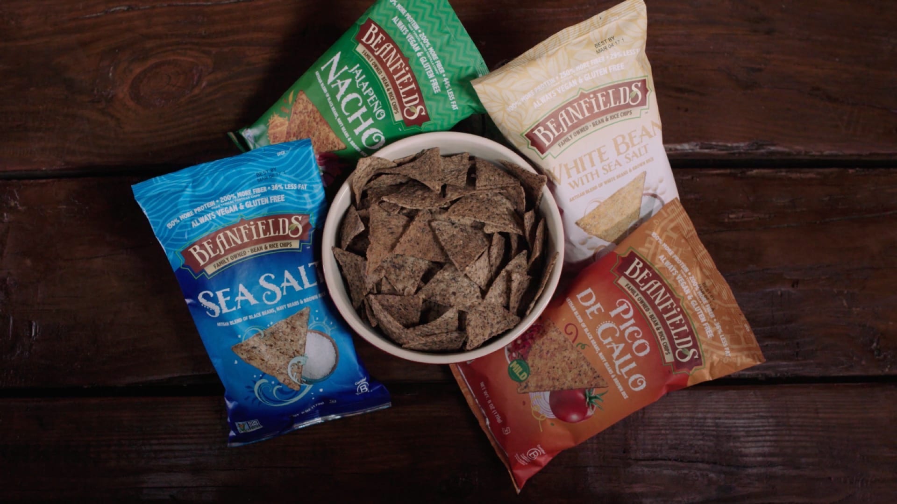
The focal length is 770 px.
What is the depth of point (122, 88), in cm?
77.3
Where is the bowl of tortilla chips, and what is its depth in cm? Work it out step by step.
Position in the image: (442, 246)
Edges: (325, 280), (559, 214)
Span in the image = sqrt((559 - 325)**2 + (280 - 214)**2) = 243 px
Actual span ~ 20.1 cm
Distance = focal length * actual span / span in the image = 770 * 20.1 / 243 = 63.7 cm
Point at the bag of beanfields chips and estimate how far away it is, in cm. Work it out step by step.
Position in the image: (610, 346)
Edges: (486, 432), (717, 271)
Span in the image = sqrt((717 - 486)**2 + (432 - 271)**2) = 282 px
Actual span ~ 25.1 cm
Distance = focal length * actual span / span in the image = 770 * 25.1 / 282 = 68.5 cm
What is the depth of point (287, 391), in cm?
69.4
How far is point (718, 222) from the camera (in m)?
0.76
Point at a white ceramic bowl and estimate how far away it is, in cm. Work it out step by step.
Position in the image: (445, 148)
Edges: (352, 327), (526, 160)
Span in the image = sqrt((526 - 352)**2 + (327 - 160)**2) = 241 px
Actual span ~ 20.2 cm
Distance = focal length * actual span / span in the image = 770 * 20.2 / 241 = 64.5 cm
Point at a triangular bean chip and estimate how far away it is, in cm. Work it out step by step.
Position in the image: (488, 212)
Edges: (452, 203), (522, 223)
Span in the image = sqrt((522 - 452)**2 + (223 - 203)**2) = 73 px
Actual span ~ 6.0 cm
Distance = focal length * actual span / span in the image = 770 * 6.0 / 73 = 63.3 cm
